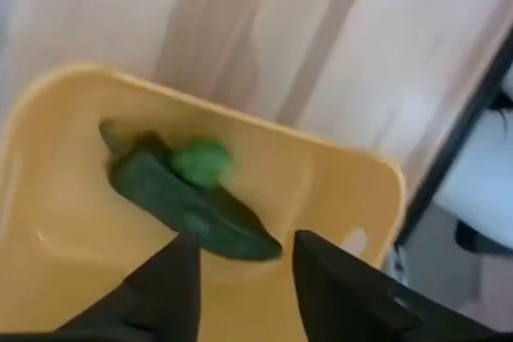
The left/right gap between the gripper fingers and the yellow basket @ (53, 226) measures 11 centimetres to the left.
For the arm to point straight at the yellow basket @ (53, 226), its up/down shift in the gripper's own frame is 6 centimetres down.
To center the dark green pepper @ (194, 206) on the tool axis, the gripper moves 2 centimetres to the left and 4 centimetres down.
